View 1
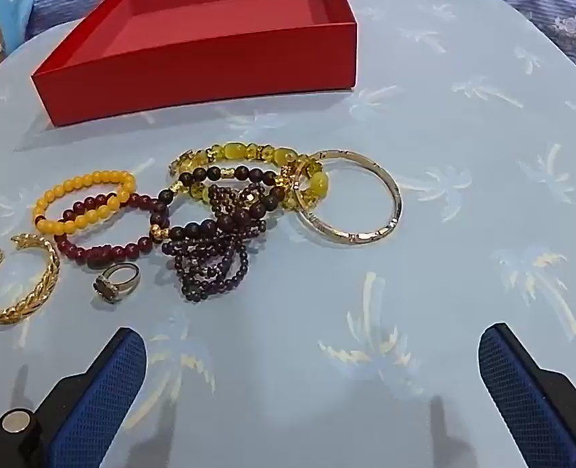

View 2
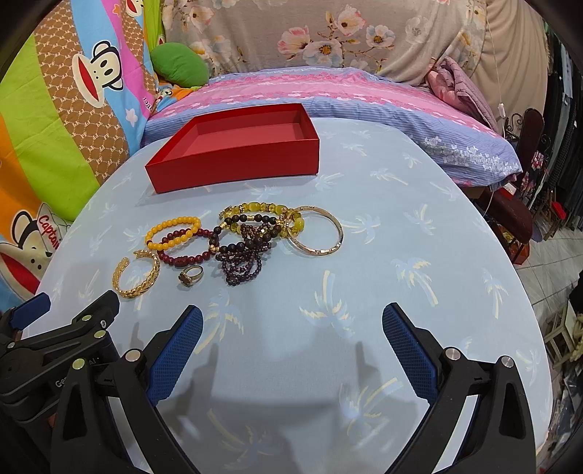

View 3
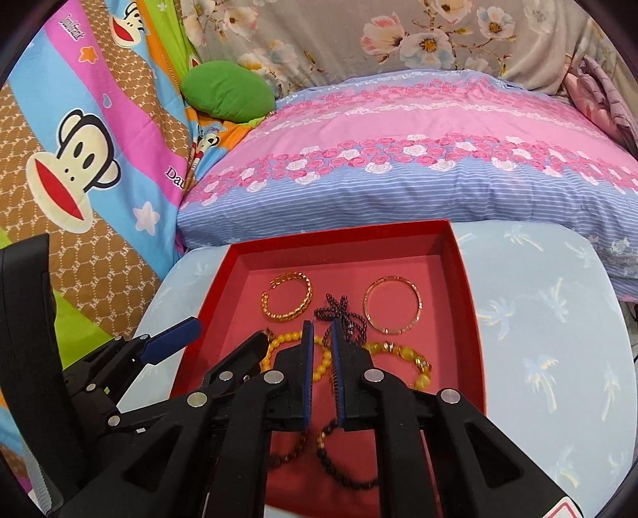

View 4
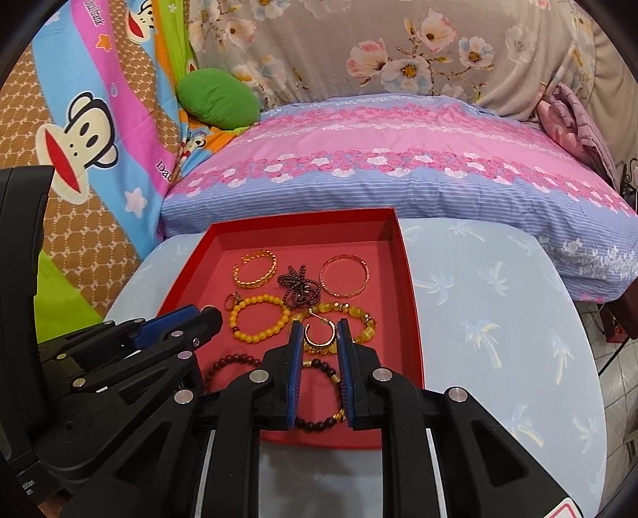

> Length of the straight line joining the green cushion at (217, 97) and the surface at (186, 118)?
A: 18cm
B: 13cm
B
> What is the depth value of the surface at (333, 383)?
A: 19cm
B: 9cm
A
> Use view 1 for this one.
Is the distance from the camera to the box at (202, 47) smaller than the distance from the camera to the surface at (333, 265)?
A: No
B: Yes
A
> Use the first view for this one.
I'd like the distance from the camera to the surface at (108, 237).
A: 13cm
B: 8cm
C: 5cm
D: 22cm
D
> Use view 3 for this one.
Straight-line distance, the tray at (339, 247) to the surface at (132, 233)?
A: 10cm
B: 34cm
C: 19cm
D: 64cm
B
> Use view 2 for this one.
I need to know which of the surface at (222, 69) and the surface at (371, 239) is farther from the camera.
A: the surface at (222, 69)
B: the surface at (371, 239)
A
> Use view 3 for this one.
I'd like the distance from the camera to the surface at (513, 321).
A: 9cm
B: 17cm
B
